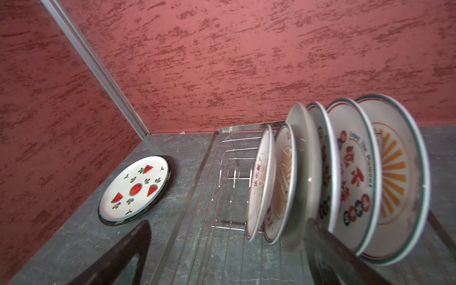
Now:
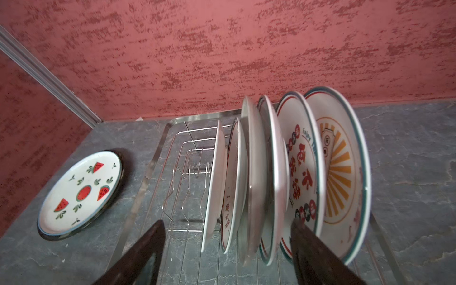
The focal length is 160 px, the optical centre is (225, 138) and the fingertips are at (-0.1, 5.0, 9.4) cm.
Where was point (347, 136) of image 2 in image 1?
[399, 137]
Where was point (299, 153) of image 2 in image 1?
[346, 156]
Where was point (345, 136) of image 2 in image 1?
[397, 137]
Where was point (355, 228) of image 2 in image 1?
[414, 217]
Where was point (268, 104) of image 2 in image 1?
[321, 107]
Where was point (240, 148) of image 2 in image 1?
[293, 145]
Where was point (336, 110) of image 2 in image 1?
[388, 114]
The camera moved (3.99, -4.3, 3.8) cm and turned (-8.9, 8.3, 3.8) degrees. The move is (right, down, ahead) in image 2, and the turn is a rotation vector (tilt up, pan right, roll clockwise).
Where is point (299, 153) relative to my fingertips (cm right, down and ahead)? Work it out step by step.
Same point in image 1: (346, 156)
Lens distortion: small
Corrected for the turn = (346, 156) rotated by (8.9, -8.3, -3.8) degrees = (313, 124)
Parallax in y = 124 - 153 = -29 px
Pixels from centre = 124 - 138 = -14 px
Depth = (focal length · move down - pixels from centre · move ahead) / parallax = (160 · (-4.3) - (-14) · 3.8) / (-29) = (-688 - (-53.2)) / (-29) = -634.8 / (-29) = 21.9 cm
Right of the camera = (x - centre x) · depth / focal length = (299 - 225) · 21.9 / 160 = 10.1 cm
Down from the camera = (y - centre y) · depth / focal length = (153 - 138) · 21.9 / 160 = 2.1 cm
From the fingertips = (right, down, depth) - fingertips = (10.1, 2.1, 21.9) - (-0.1, 5.0, 9.4) = (10.2, -2.9, 12.5) cm
Would closing now pinch that exact spot? no
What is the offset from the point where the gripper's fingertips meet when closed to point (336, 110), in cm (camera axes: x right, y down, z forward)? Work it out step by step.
Same point in image 1: (388, 114)
Lens distortion: small
Corrected for the turn = (388, 114) rotated by (8.9, -8.3, -3.8) degrees = (349, 83)
Parallax in y = 83 - 110 = -27 px
Pixels from centre = 83 - 138 = -55 px
Depth = (focal length · move down - pixels from centre · move ahead) / parallax = (160 · (-4.3) - (-55) · 3.8) / (-27) = (-688 - (-209)) / (-27) = -479 / (-27) = 17.7 cm
Right of the camera ≈ 12.3 cm
Down from the camera ≈ -2.9 cm
From the fingertips = (right, down, depth) - fingertips = (12.3, -2.9, 17.7) - (-0.1, 5.0, 9.4) = (12.4, -7.9, 8.3) cm
Would closing now pinch that exact spot? no
